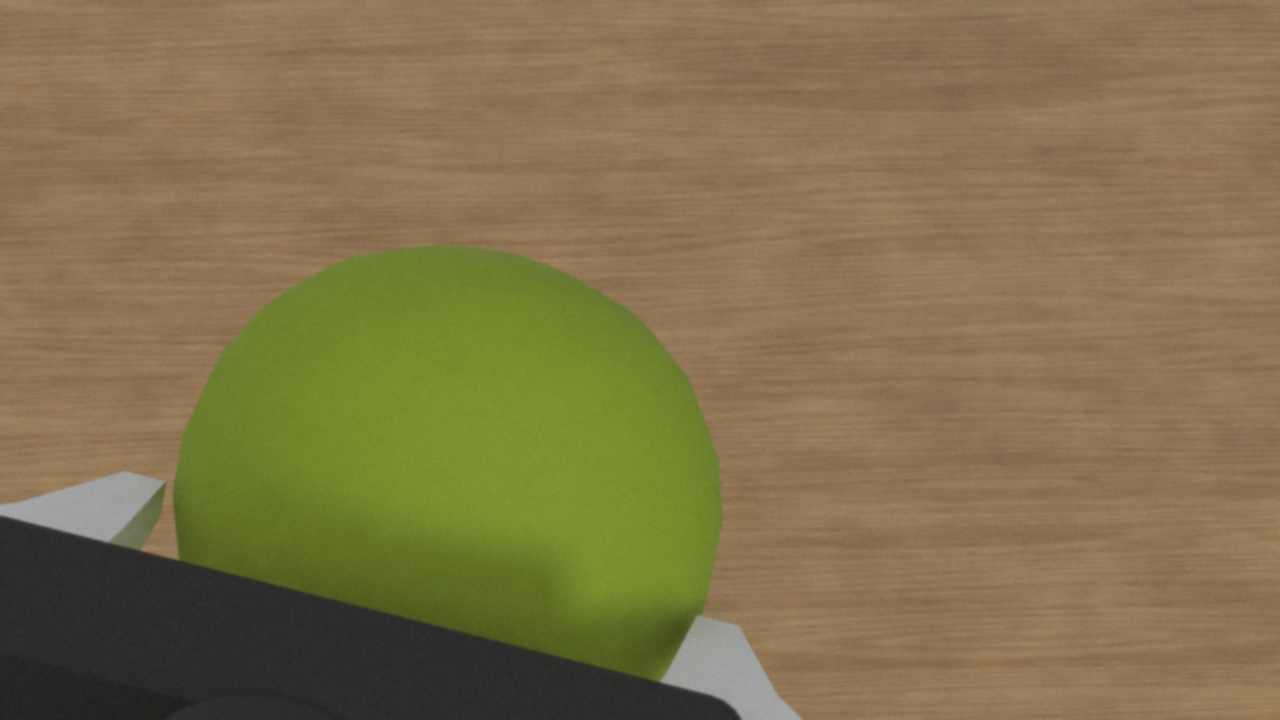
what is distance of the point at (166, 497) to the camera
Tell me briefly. Around 268.4 cm.
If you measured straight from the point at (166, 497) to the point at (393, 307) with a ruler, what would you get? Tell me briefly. 188.1 cm or so.
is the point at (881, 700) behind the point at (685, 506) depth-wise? Yes
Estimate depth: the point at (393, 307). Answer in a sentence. It's about 81.3 cm away.
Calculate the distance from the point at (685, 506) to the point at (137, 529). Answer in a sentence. It's about 7.8 cm.
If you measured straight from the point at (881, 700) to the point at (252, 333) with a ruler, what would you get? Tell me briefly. roughly 175.6 cm
